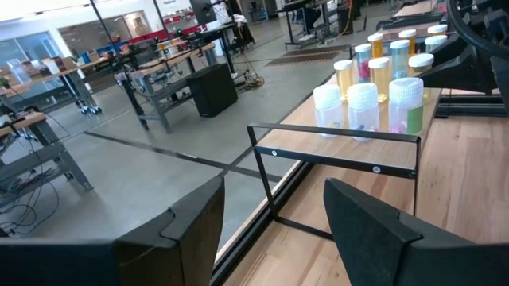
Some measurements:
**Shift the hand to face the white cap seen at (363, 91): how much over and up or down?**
Slide 11 cm to the right and 1 cm up.

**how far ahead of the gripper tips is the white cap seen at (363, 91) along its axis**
Estimated 19 cm.

